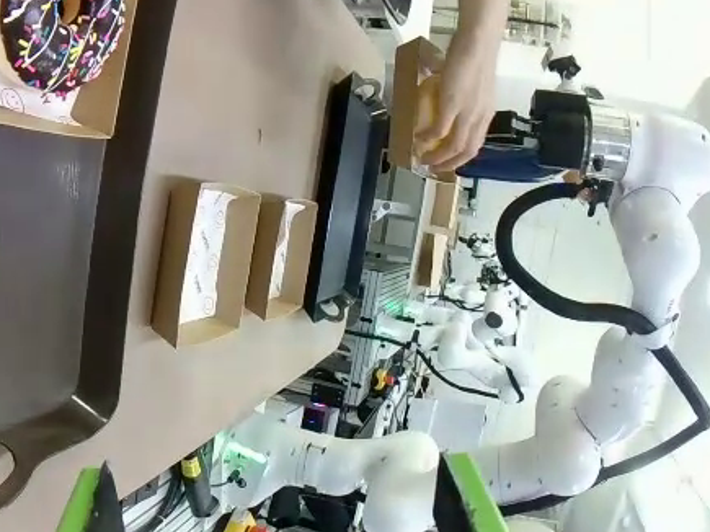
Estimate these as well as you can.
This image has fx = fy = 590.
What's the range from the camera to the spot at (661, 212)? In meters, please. 0.564 m
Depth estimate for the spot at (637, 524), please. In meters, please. 3.343 m
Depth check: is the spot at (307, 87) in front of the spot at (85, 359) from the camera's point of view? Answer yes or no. no
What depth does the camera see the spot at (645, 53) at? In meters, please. 4.154 m
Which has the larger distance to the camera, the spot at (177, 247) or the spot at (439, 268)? the spot at (439, 268)
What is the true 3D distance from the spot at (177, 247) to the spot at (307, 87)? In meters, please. 0.363 m
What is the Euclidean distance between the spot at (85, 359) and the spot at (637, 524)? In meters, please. 3.960 m
